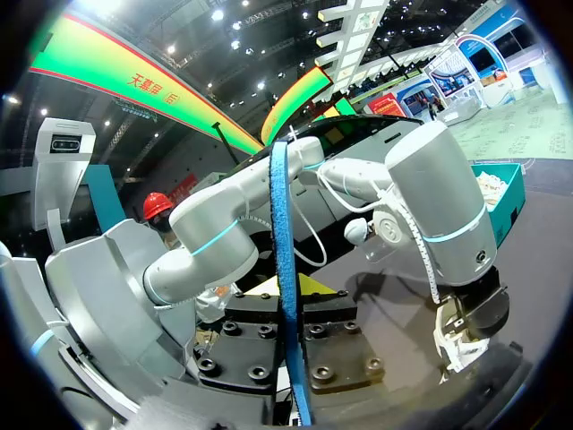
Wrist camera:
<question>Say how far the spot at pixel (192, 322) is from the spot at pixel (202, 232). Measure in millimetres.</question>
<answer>About 325 mm.</answer>
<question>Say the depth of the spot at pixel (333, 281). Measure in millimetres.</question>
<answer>803 mm.</answer>
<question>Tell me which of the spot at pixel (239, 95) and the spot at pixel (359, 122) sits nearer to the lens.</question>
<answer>The spot at pixel (359, 122) is nearer the lens.</answer>
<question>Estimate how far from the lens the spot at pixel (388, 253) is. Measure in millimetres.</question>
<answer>Depth: 725 mm.</answer>
